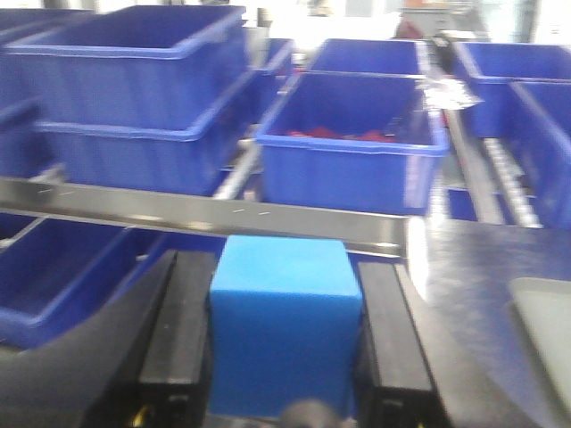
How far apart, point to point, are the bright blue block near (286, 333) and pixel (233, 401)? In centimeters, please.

2.7 cm

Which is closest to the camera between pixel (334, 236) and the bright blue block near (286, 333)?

the bright blue block near (286, 333)

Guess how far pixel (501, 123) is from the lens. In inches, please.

46.9 in

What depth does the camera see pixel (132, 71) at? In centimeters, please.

80.2 cm

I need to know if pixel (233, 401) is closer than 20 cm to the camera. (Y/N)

Y

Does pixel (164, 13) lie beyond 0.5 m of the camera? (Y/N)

Y

